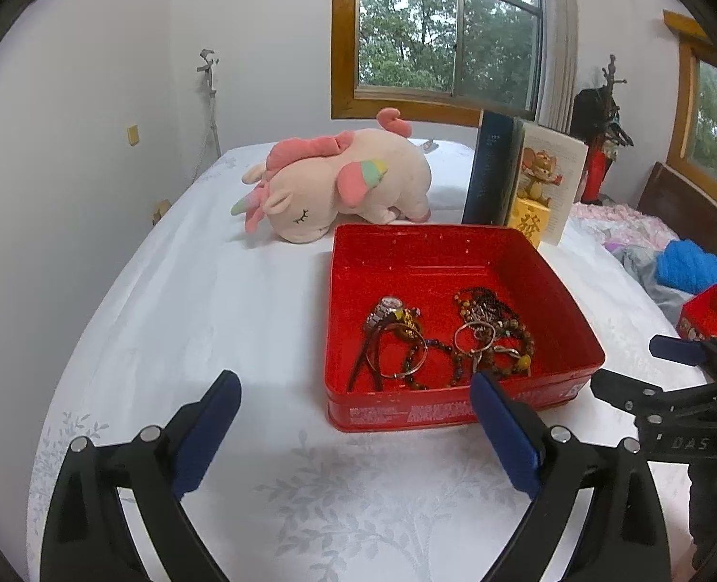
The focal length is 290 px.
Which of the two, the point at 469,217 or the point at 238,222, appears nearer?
the point at 469,217

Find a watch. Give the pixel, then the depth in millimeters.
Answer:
(386, 311), 308 millimeters

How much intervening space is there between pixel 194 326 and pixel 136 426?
0.142 m

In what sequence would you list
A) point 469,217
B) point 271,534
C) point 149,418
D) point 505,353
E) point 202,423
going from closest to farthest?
1. point 202,423
2. point 271,534
3. point 149,418
4. point 505,353
5. point 469,217

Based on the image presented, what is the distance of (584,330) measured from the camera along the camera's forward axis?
22.2 centimetres

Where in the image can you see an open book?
[521, 181]

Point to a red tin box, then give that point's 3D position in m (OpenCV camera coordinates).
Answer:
(454, 414), at (0.076, 0.096, 0.206)

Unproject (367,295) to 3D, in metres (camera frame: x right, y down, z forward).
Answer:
(0.010, 0.006, 0.352)

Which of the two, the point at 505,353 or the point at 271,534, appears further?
the point at 505,353

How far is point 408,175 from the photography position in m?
0.422

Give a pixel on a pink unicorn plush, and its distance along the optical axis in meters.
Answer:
(339, 188), 0.373 meters

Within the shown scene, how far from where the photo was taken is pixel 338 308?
33.1cm

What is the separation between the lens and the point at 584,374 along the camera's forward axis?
18.9 cm

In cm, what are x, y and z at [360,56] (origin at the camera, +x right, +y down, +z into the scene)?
(1.9, -145.0, 138.6)

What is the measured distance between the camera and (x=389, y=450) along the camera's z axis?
0.691 feet

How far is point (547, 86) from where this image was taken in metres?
1.339

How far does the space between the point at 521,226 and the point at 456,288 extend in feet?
0.594

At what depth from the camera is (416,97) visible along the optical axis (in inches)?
61.76

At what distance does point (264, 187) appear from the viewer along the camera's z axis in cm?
37.4

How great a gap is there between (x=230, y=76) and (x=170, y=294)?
159.0cm

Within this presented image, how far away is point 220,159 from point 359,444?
105.9 centimetres
